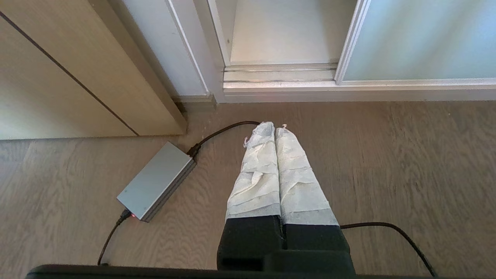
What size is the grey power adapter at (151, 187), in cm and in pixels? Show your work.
True size ~ 20.5 cm
Opposite edges: (131, 211), (183, 152)
Size in the image = sqrt((183 - 131)**2 + (211 - 152)**2) = 79 px
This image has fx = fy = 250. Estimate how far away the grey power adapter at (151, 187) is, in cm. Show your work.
Depth = focal length * true size / size in the image = 250 * 20.5 / 79 = 64.9 cm
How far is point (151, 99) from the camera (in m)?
0.607
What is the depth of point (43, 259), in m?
0.682
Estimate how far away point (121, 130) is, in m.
0.762
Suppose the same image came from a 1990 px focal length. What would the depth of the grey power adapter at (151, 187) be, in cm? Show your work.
Depth = focal length * true size / size in the image = 1990 * 20.5 / 79 = 516.4 cm
